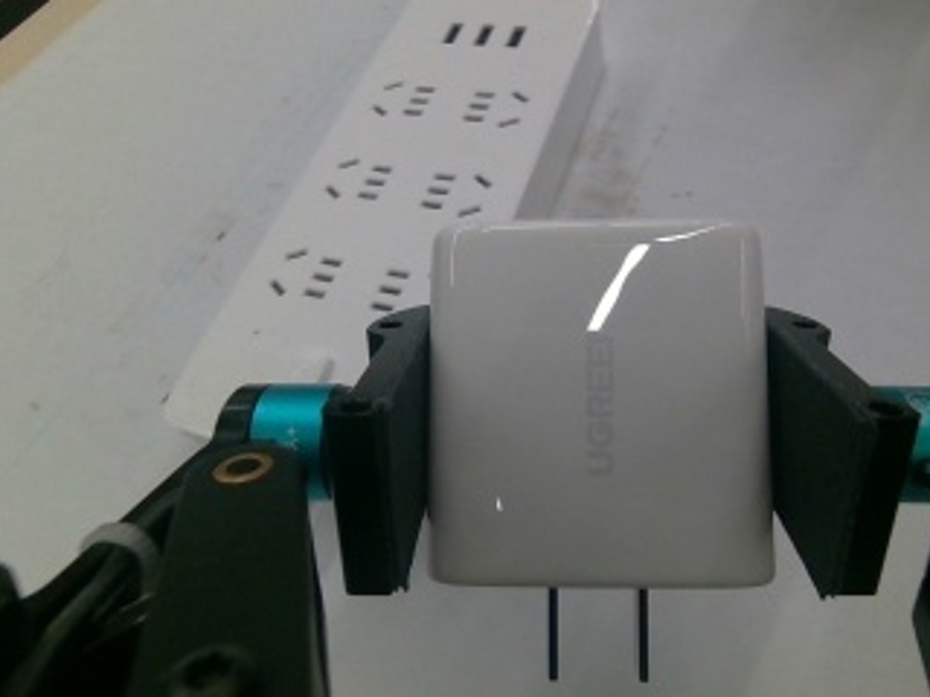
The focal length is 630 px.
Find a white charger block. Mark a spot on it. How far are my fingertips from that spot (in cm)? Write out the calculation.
Where the fingertips would meet: at (588, 390), depth ≈ 11.4 cm
White charger block: at (600, 451), depth ≈ 9.2 cm
Ahead = object depth - fingertip depth = 9.2 - 11.4 = -2.2 cm
Right of the fingertips ≈ 0.0 cm
Down from the fingertips ≈ 0.8 cm
Distance = √(ahead² + right² + down²) = √((-2.2)² + 0.0² + 0.8²) = 2.3 cm
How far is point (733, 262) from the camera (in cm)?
9.3
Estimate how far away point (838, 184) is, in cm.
22.9
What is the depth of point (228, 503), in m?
0.066
